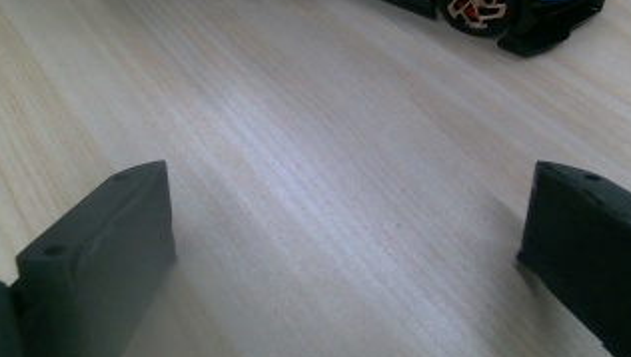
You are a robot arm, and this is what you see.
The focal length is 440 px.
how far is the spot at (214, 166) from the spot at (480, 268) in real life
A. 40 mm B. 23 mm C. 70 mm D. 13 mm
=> C
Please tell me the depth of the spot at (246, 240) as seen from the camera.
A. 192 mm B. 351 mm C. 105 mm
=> C
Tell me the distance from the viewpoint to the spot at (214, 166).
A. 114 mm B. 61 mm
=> A
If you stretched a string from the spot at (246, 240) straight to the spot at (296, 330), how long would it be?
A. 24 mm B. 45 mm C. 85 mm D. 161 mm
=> A
